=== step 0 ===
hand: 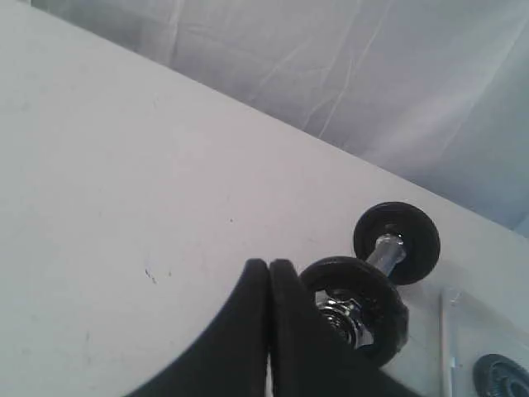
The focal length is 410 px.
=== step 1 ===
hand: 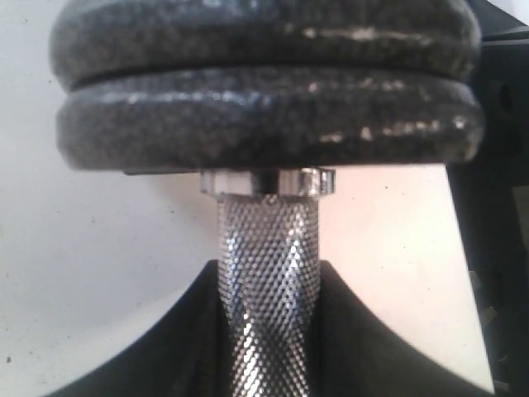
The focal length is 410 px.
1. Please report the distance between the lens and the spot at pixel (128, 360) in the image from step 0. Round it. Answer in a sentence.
The spot at pixel (128, 360) in the image from step 0 is at a depth of 27 centimeters.
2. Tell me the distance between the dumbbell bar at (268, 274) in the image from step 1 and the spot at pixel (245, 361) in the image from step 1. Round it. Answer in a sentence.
From the dumbbell bar at (268, 274) in the image from step 1 to the spot at pixel (245, 361) in the image from step 1 it is 2 centimeters.
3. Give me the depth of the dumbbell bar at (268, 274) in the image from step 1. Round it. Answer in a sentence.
The dumbbell bar at (268, 274) in the image from step 1 lies at roughly 8 centimeters from the camera.
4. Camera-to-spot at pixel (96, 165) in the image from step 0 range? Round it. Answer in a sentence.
The estimated depth of the spot at pixel (96, 165) in the image from step 0 from the camera is 40 centimeters.
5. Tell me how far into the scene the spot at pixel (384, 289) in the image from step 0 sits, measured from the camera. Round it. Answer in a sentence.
Looking through the camera, the spot at pixel (384, 289) in the image from step 0 is about 32 centimeters away.
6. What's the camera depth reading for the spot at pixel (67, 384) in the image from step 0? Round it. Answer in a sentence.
The spot at pixel (67, 384) in the image from step 0 is at a depth of 24 centimeters.
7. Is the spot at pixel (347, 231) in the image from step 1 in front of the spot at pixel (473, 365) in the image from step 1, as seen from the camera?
Yes
